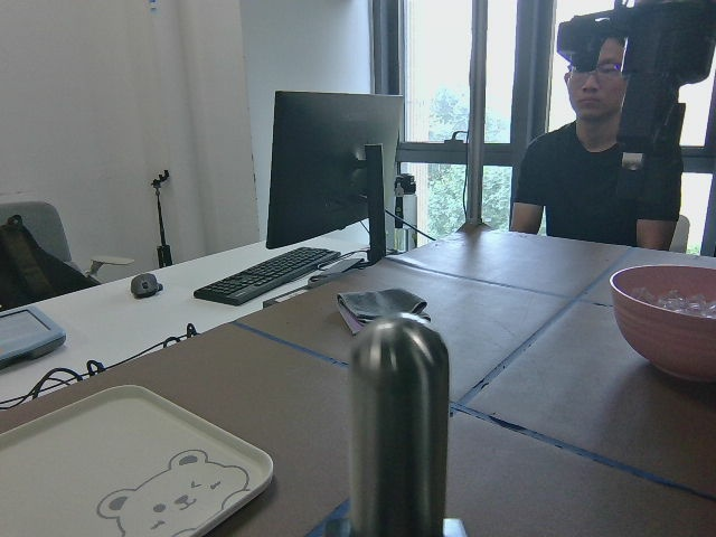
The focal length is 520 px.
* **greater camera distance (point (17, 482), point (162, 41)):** point (162, 41)
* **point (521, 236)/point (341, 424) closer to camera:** point (341, 424)
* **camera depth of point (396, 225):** 5 feet
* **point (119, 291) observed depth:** 4 feet
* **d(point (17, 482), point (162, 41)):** 8 feet
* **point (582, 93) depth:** 5 feet
